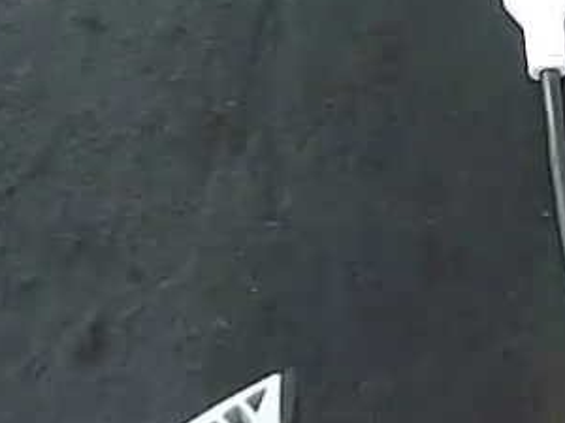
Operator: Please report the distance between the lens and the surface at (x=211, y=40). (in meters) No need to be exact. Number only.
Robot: 0.24
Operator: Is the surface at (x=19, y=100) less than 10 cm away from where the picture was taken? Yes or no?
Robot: No.
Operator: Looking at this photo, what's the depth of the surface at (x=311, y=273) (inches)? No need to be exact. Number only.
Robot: 8
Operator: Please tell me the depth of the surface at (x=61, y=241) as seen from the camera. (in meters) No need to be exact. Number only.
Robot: 0.21
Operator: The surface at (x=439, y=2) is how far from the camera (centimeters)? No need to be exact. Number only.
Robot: 23
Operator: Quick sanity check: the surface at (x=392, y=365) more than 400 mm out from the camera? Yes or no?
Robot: No.
